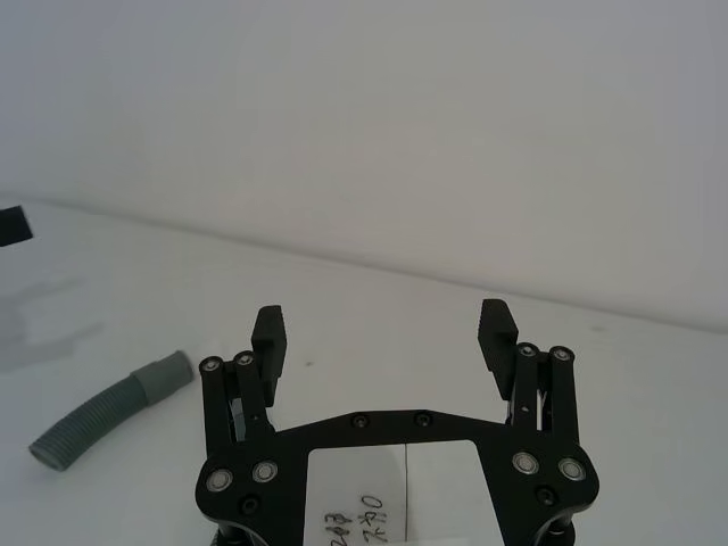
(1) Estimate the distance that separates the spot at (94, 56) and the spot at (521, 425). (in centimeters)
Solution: Best guess: 49.4cm.
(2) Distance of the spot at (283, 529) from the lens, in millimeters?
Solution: 93mm, roughly.
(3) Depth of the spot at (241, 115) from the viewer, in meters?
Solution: It's roughly 0.419m from the lens.
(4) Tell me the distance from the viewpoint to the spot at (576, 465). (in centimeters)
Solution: The spot at (576, 465) sits about 10.5cm away.
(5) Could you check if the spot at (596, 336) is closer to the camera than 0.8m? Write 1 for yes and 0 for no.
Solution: 1
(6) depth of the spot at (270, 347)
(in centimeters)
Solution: Roughly 15.7cm.
